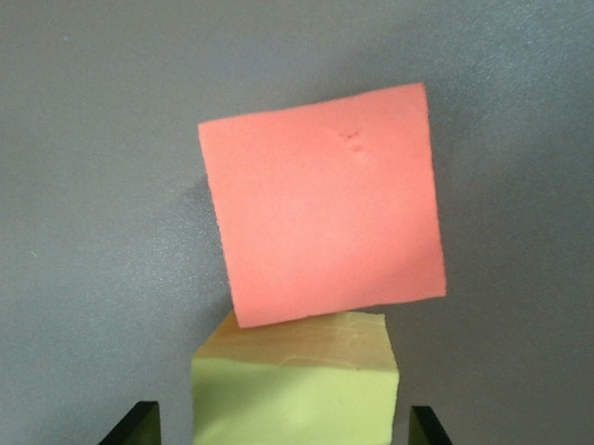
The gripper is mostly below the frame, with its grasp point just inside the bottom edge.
In the photo, the salmon-pink block seen at column 322, row 186 is found to the right of the gripper.
Expressed in the hand's own frame, the displacement to the yellow block seen at column 294, row 398 is 0.01 m right, 0.02 m up and 0.03 m back.
The depth of the salmon-pink block seen at column 322, row 186 is 0.12 m.
